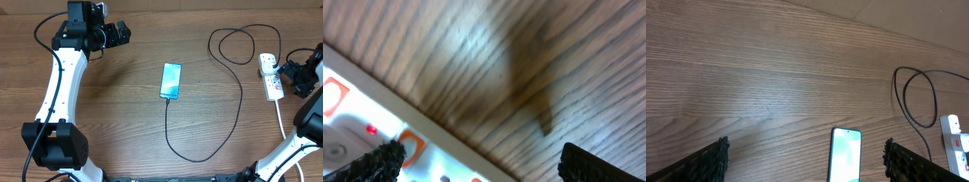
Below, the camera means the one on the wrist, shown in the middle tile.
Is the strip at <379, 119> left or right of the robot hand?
left
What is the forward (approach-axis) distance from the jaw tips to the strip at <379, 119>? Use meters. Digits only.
0.011
